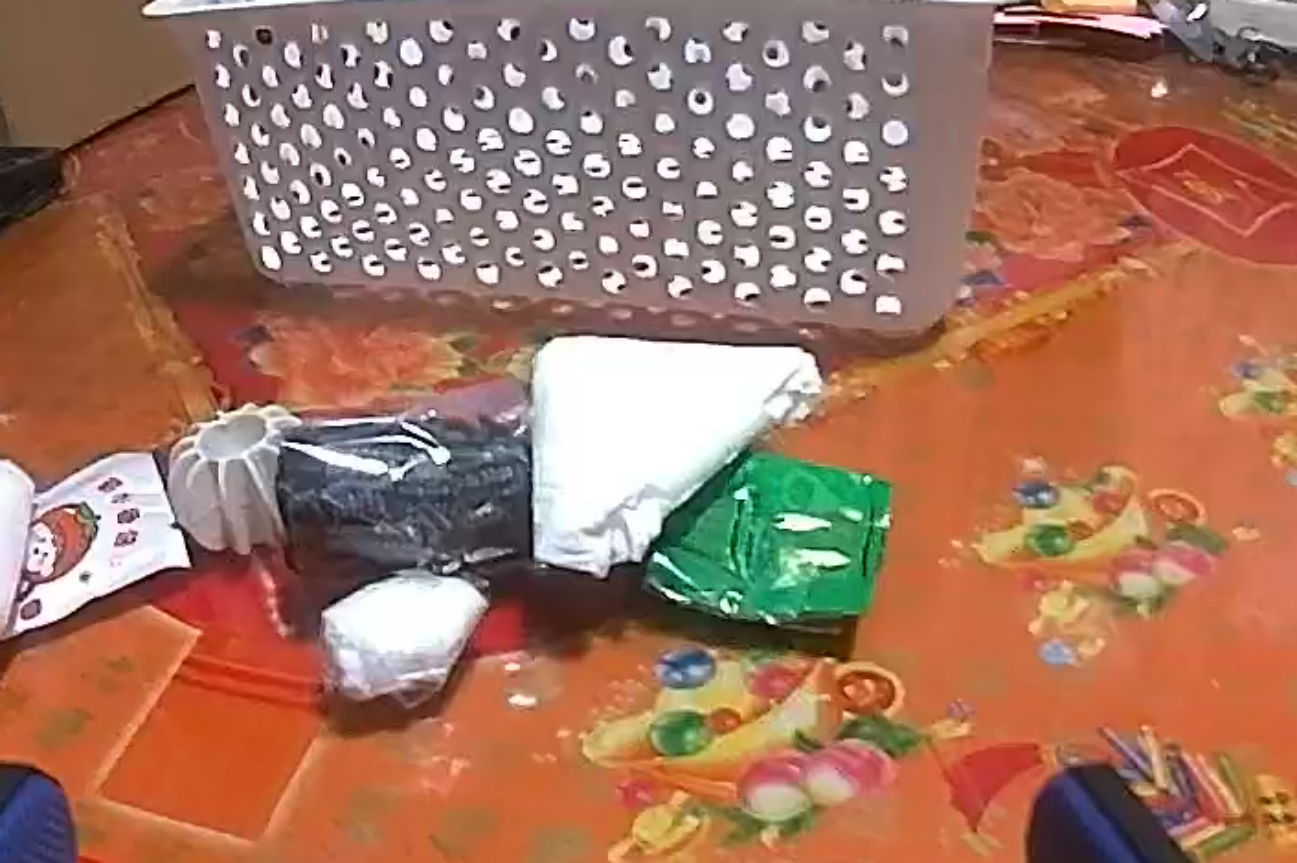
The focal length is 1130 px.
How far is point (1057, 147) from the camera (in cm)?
51.7
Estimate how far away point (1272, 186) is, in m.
0.472
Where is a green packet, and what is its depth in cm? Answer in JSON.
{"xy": [766, 551], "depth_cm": 27.4}
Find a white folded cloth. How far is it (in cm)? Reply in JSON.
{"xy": [658, 441], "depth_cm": 27.3}
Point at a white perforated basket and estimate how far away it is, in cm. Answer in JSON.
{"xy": [594, 98], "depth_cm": 33.5}
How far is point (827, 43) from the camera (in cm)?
30.3
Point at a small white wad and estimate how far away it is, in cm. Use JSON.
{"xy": [399, 630], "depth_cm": 24.8}
